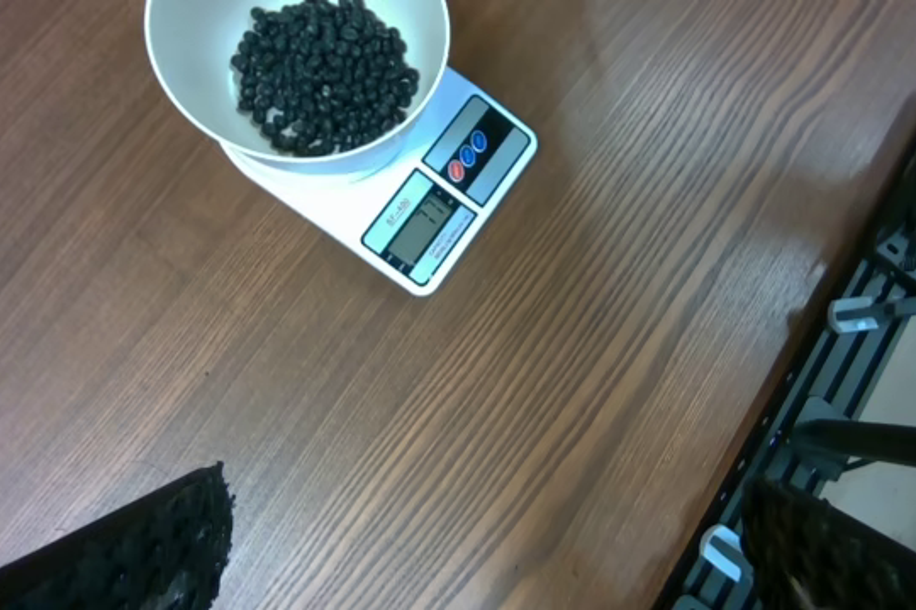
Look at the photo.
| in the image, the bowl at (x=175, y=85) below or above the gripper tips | above |
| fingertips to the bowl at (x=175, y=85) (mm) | 310 |
